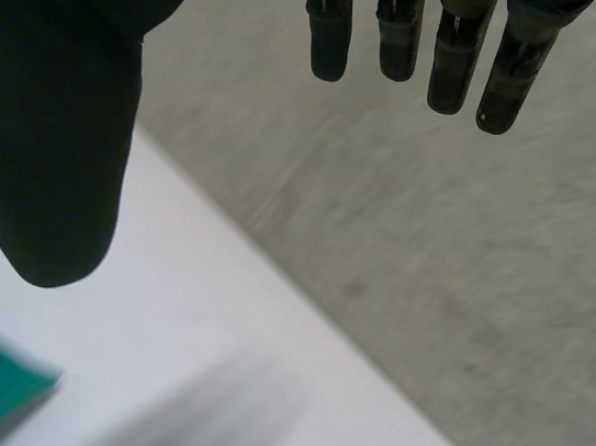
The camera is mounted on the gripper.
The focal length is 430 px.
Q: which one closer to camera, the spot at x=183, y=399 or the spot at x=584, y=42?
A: spot at x=183, y=399
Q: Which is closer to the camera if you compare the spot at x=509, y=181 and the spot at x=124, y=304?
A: spot at x=124, y=304
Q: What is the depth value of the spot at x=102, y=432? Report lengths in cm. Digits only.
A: 35.9
